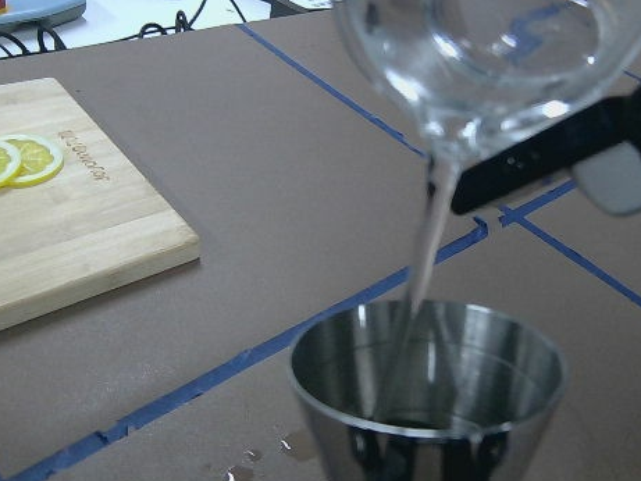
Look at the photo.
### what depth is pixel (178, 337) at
The depth is 37.8cm.

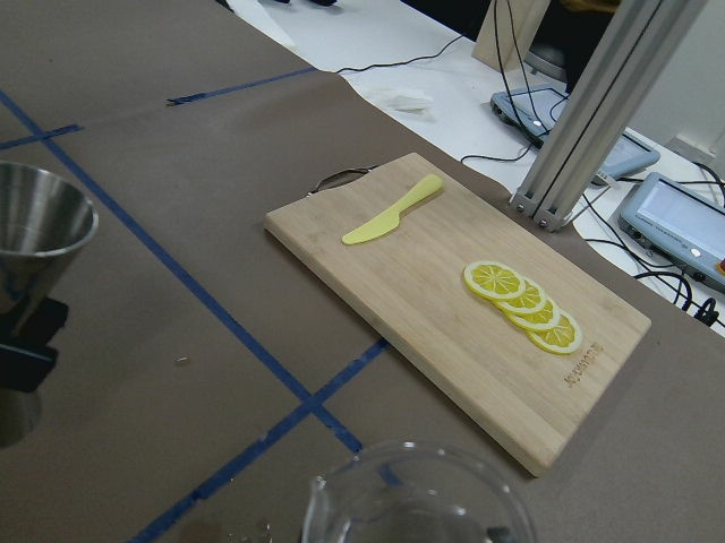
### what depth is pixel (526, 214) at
The depth is 62.6cm.

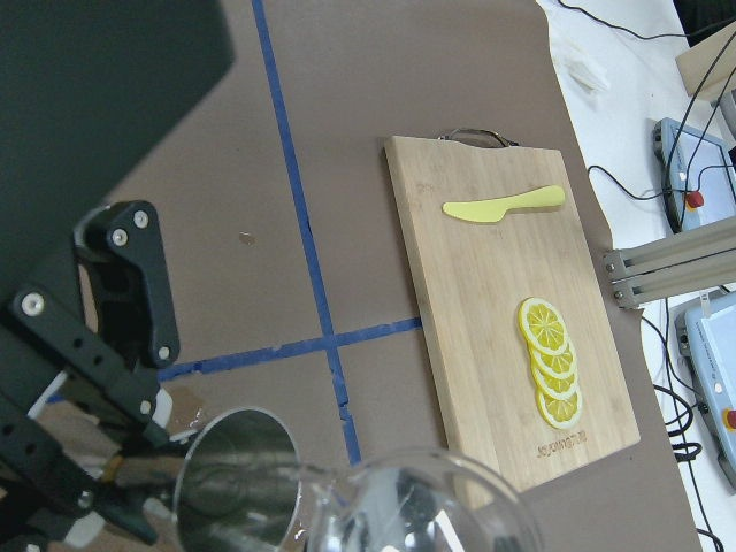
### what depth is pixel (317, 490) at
The depth is 12.8cm.

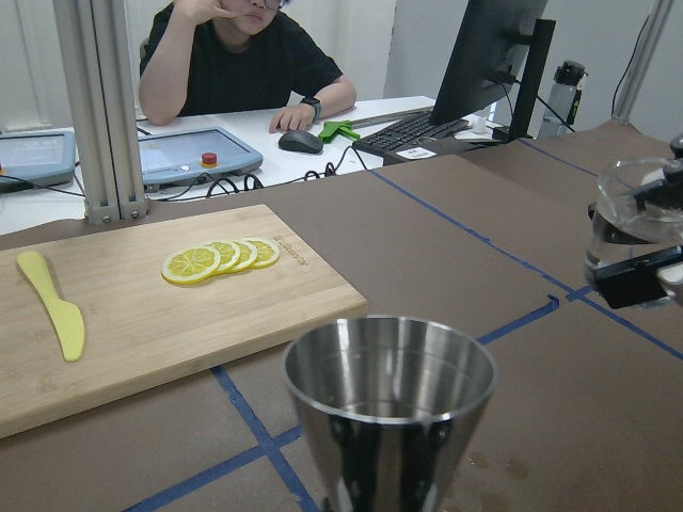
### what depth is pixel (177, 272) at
The depth is 49.2cm.

